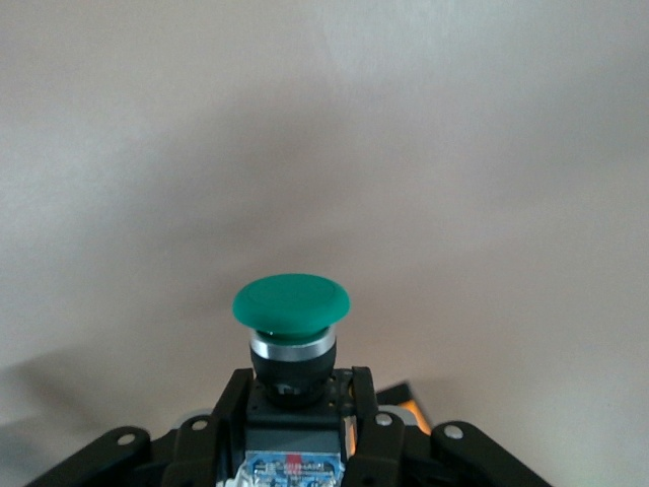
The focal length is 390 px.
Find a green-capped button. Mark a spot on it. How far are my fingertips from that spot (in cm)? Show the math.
Where the fingertips would meet: pixel (301, 388), depth ≈ 16.4 cm
Green-capped button: pixel (289, 306), depth ≈ 12.4 cm
Forward = object depth - fingertip depth = 12.4 - 16.4 = -4.0 cm
Right of the fingertips ≈ -0.1 cm
Down from the fingertips ≈ -4.0 cm
Total distance = sqrt(forward^2 + right^2 + down^2) = sqrt((-4.0)^2 + (-0.1)^2 + (-4.0)^2) = 5.7 cm
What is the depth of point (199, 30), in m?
0.30
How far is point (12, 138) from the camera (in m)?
0.34
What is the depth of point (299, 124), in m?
0.32
